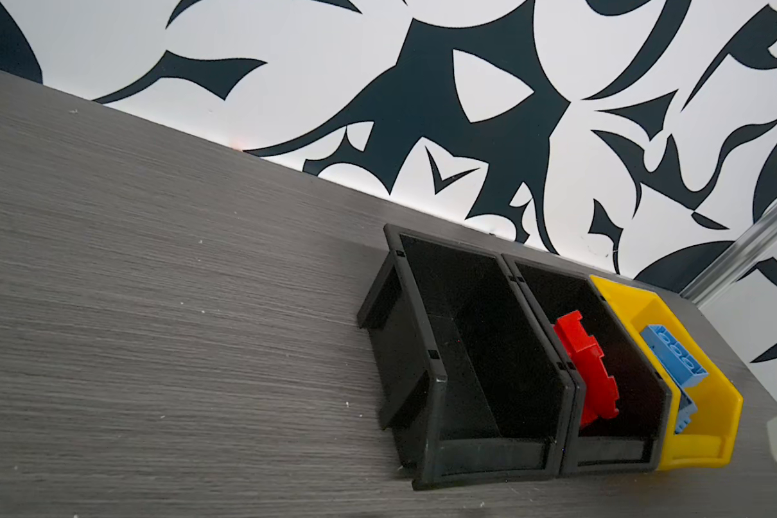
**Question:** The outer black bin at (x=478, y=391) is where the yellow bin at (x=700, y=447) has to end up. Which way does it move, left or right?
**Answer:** left

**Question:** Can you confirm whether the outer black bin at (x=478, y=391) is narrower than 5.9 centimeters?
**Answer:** No

